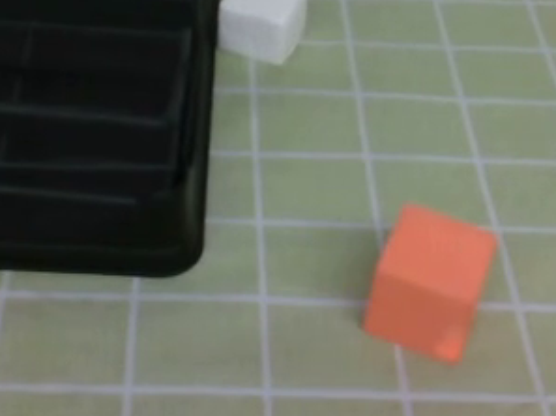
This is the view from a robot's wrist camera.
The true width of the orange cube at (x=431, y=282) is 3.9cm.
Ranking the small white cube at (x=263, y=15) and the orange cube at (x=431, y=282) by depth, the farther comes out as the small white cube.
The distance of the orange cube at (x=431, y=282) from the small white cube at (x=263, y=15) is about 19.2cm.
